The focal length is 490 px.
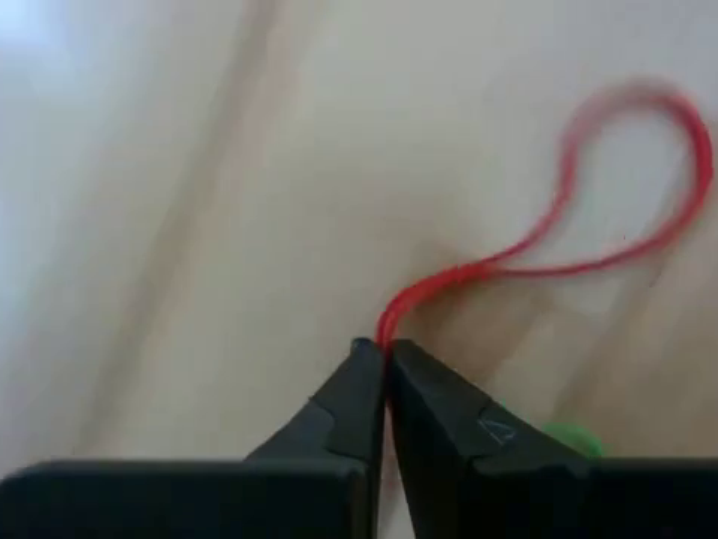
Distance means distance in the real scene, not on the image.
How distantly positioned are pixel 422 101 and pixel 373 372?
0.065m

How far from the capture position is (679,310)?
10.9 cm

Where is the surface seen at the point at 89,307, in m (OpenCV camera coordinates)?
(-0.071, 0.010, 0.125)

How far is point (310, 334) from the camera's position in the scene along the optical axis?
118mm

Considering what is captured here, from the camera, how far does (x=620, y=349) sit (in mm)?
110

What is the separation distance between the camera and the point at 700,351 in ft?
0.355

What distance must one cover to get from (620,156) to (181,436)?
0.125 meters

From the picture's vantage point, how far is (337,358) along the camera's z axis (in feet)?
0.385

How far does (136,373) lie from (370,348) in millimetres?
65

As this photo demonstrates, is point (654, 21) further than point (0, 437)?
No

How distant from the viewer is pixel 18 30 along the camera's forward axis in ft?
0.410

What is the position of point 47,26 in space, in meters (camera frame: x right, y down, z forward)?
(-0.082, -0.064, 0.124)

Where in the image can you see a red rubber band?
(630, 180)

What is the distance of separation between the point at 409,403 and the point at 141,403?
0.078 m

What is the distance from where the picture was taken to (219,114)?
119 mm

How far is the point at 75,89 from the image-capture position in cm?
12.4
